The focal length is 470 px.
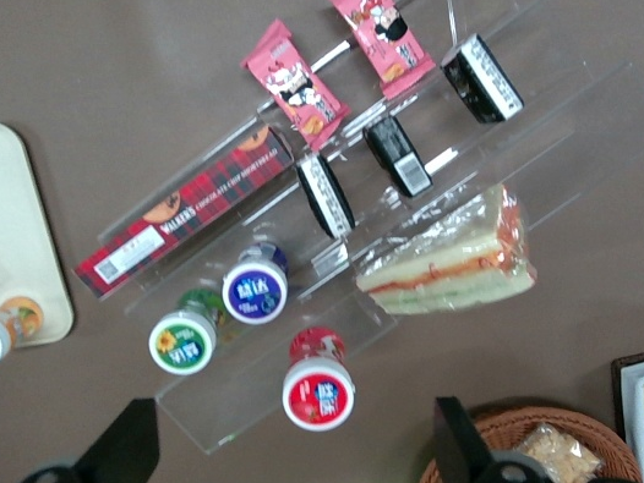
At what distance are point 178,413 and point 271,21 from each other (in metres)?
0.496

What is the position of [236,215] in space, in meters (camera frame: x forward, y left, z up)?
(0.547, 0.098, 0.030)

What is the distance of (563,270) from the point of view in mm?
580

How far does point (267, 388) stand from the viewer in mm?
608

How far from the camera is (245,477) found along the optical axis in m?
0.643

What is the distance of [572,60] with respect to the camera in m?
0.523

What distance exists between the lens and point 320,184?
409 mm

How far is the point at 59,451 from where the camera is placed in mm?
629

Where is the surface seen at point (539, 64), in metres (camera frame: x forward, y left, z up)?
(0.524, -0.245, 0.200)

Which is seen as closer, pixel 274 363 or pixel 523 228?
pixel 523 228

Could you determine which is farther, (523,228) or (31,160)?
(31,160)

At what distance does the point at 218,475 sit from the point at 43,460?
0.233 metres

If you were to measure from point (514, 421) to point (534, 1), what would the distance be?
1.618 feet

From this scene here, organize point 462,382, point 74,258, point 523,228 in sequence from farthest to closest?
point 462,382 → point 74,258 → point 523,228

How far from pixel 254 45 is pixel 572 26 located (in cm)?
35.4

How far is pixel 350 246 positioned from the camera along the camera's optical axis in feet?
1.849

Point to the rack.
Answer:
(520, 93)

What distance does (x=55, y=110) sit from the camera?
53.1cm
